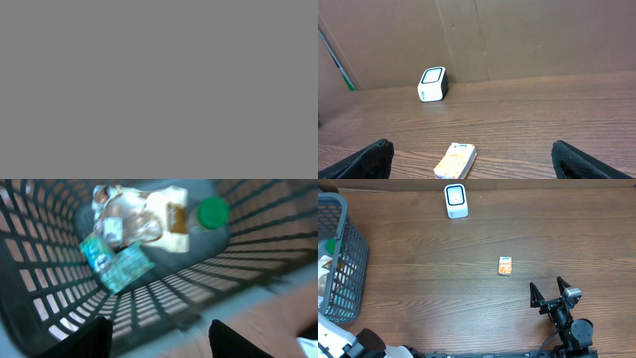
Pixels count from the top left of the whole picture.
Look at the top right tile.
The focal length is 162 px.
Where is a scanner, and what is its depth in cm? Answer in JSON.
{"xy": [432, 85], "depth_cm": 56.1}
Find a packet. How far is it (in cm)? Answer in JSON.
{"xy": [455, 160], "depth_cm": 29.1}
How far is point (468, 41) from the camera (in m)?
0.607
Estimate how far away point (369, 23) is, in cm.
70.4
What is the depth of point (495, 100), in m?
0.501
